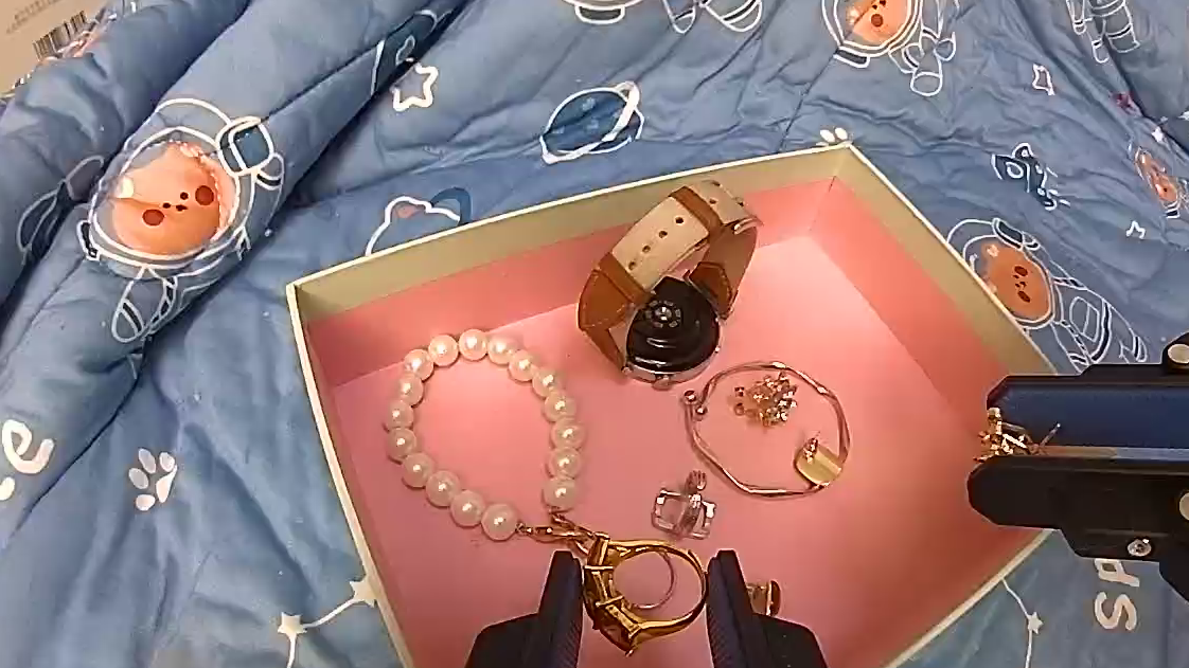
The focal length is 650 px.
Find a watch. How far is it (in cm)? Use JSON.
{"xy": [704, 241], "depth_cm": 16.9}
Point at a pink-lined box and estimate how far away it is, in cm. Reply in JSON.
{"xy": [856, 293], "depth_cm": 24.5}
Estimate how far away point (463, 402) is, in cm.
19.1
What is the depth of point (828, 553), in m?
0.186
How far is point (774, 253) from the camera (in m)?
0.248
